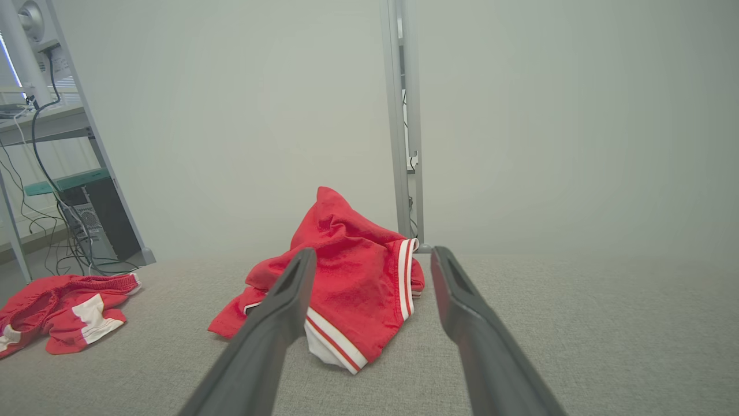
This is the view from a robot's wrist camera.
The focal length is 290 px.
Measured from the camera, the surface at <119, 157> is 93.1 cm away.
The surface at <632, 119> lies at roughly 57.3 cm from the camera.
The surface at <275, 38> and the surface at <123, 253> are 168.7 cm apart.
